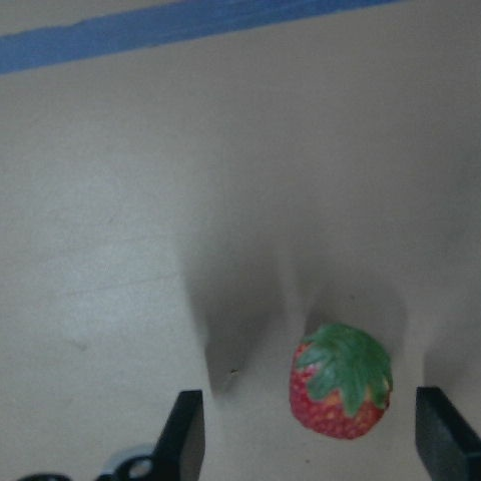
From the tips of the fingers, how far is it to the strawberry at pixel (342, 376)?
roughly 37 mm
